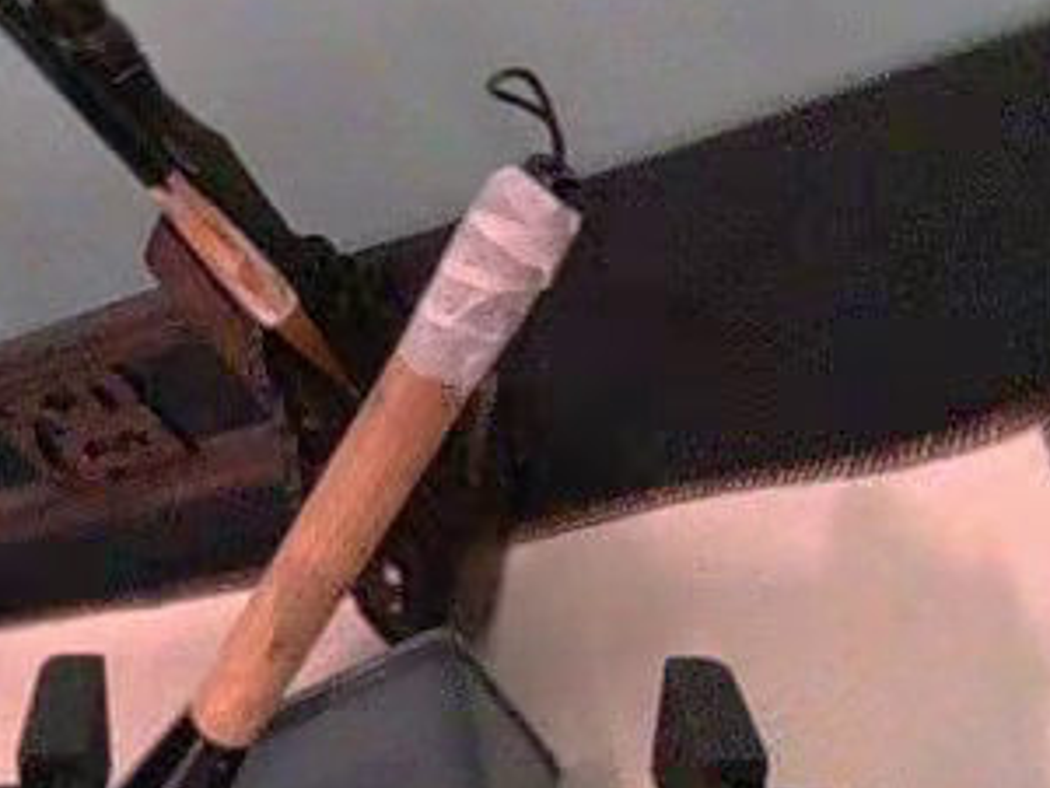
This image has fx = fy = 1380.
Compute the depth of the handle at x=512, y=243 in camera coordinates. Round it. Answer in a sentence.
The handle at x=512, y=243 lies at roughly 0.19 metres from the camera.

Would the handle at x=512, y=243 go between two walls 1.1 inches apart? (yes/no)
Yes

